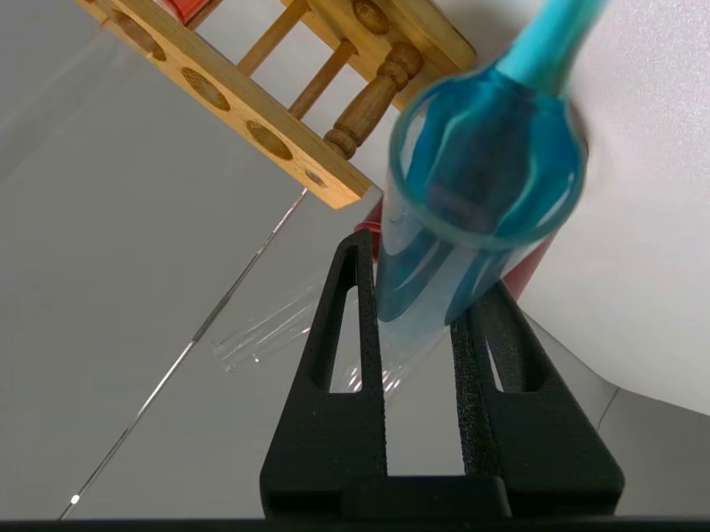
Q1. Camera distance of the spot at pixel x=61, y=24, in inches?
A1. 13.6 in

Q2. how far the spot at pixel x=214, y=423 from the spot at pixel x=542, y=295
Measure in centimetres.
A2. 29.8 cm

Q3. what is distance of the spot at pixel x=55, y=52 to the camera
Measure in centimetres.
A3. 34.5 cm

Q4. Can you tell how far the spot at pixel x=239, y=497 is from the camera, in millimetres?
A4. 399 mm

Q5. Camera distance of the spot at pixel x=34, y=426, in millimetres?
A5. 356 mm

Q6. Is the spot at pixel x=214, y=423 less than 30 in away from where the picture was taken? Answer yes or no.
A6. Yes

